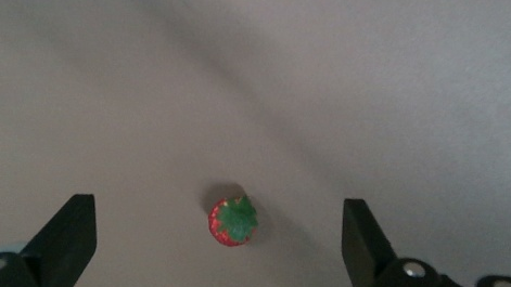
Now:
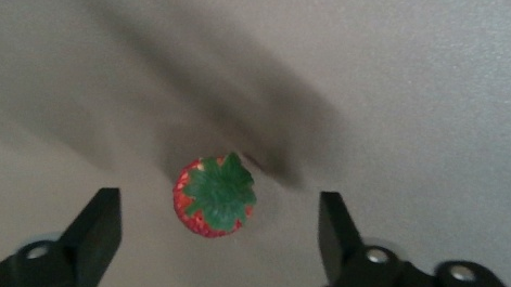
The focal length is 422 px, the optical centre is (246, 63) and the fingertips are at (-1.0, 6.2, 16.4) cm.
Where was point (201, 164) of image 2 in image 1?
[226, 202]
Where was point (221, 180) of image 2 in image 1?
[238, 212]
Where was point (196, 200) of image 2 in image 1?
[223, 223]
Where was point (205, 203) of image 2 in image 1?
[228, 224]
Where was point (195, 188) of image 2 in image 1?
[223, 216]
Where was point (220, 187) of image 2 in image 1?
[237, 216]
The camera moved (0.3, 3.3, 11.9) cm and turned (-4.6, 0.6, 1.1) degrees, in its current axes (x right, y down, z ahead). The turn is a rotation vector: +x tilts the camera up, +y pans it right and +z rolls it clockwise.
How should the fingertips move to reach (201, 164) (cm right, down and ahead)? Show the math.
Match in image 1: (226, 202)
Lens distortion: small
With the camera's turn undone = (226, 202) rotated by (4.6, -0.6, -1.1) degrees = (224, 166)
Disparity in x = 224 - 201 = 23 px
Pixels from centre = 224 - 246 = -22 px
Depth = (focal length * move right - pixels from centre * move ahead) / disparity = (422 * 0.3 - (-22) * 11.9) / 23 = (126.6 - (-261.8)) / 23 = 388.4 / 23 = 16.9 cm
Right of the camera = (x - centre x) * depth / focal length = (201 - 246) * 16.9 / 422 = -1.8 cm
Down from the camera = (y - centre y) * depth / focal length = (164 - 63) * 16.9 / 422 = 4.0 cm
Offset = (right, down, depth) - fingertips = (-1.8, 4.0, 16.9) - (-1.0, 6.2, 16.4) = (-0.8, -2.2, 0.5) cm
Between the fingers? no
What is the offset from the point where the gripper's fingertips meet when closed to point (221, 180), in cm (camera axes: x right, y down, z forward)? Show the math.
Match in image 1: (238, 212)
Lens distortion: small
With the camera's turn undone = (238, 212) rotated by (4.6, -0.6, -1.1) degrees = (236, 175)
Disparity in x = 236 - 221 = 15 px
Pixels from centre = 236 - 246 = -10 px
Depth = (focal length * move right - pixels from centre * move ahead) / disparity = (422 * 0.3 - (-10) * 11.9) / 15 = (126.6 - (-119)) / 15 = 245.6 / 15 = 16.4 cm
Right of the camera = (x - centre x) * depth / focal length = (221 - 246) * 16.4 / 422 = -1.0 cm
Down from the camera = (y - centre y) * depth / focal length = (180 - 63) * 16.4 / 422 = 4.5 cm
Offset = (right, down, depth) - fingertips = (-1.0, 4.5, 16.4) - (-1.0, 6.2, 16.4) = (0.0, -1.7, 0.0) cm
Between the fingers? maybe
